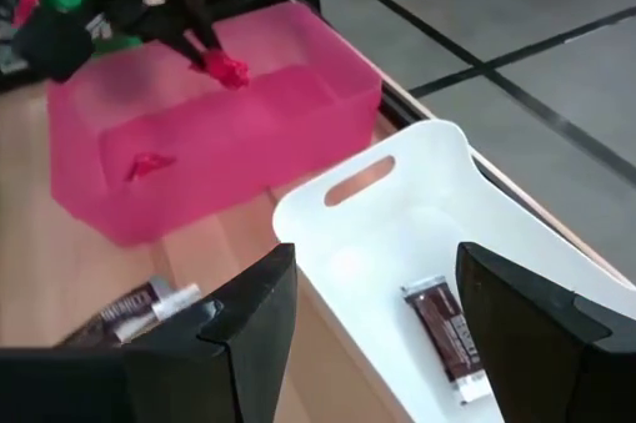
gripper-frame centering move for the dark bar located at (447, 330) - Right: 2.0 inches / down: 4.2 inches
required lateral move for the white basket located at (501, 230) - Right
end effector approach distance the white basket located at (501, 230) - 5.8 inches
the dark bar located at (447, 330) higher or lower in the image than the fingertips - Lower
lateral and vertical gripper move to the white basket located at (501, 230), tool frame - Right: 3.6 inches / down: 2.4 inches
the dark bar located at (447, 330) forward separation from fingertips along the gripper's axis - 4.2 inches
